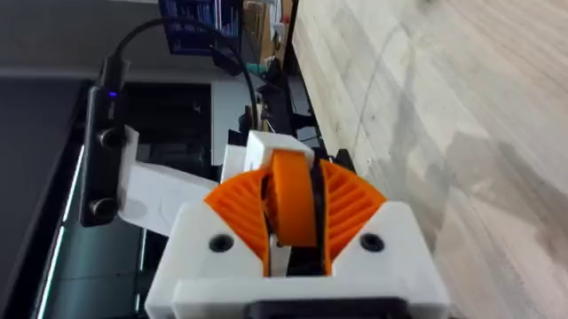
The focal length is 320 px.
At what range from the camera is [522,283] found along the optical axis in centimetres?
20.7

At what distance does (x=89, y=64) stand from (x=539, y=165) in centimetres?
274.4

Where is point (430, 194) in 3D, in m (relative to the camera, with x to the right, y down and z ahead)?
(0.132, 0.037, 0.299)

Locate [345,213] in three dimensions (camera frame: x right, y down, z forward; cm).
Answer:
(2.3, 2.4, 13.1)

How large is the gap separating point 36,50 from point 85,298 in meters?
1.913

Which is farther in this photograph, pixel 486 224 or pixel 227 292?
pixel 486 224

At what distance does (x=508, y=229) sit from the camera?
0.218m

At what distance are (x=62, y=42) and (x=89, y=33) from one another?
188 mm

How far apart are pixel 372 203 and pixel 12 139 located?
8.330ft

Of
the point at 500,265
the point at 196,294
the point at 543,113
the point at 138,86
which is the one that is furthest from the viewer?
the point at 138,86

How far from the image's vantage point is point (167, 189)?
29.0 cm

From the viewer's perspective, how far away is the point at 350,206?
13.5 cm

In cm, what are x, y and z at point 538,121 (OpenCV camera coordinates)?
(15.3, -2.0, 19.8)

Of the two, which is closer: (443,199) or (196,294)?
(196,294)

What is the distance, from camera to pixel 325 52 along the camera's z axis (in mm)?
604

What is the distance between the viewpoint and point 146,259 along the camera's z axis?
284.9cm

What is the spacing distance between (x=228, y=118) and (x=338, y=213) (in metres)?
2.415

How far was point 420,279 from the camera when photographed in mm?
102

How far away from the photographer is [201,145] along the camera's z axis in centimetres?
250.9

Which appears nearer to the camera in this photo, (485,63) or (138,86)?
(485,63)

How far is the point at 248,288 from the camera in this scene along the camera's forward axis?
95mm

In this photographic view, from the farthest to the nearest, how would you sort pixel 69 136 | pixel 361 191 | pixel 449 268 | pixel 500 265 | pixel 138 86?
pixel 138 86 > pixel 69 136 > pixel 449 268 > pixel 500 265 > pixel 361 191

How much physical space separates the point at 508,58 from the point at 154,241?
314.6 centimetres
